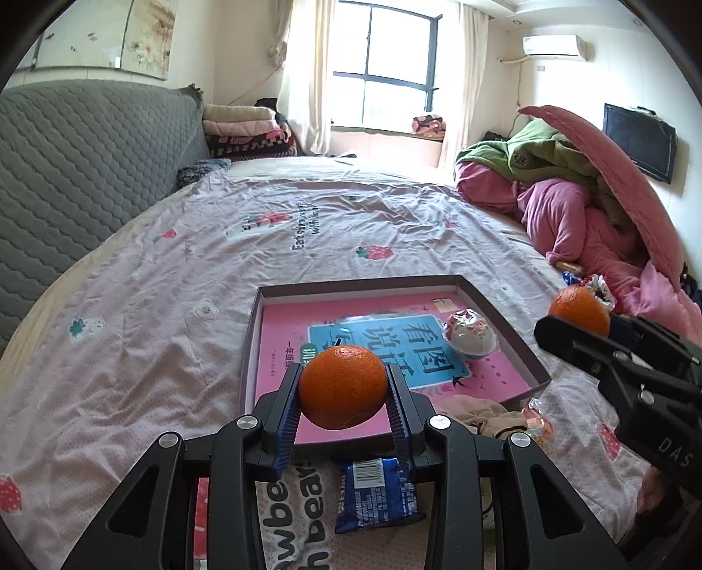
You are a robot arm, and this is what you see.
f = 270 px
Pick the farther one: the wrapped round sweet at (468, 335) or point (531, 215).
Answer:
Point (531, 215), by depth.
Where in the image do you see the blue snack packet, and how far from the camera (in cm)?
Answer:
(375, 494), 15 centimetres
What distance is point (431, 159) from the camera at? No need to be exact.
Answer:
Approximately 270 centimetres.
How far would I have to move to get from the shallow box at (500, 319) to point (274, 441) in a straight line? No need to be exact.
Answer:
Looks like 32 centimetres.
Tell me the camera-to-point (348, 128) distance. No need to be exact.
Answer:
241 centimetres from the camera.
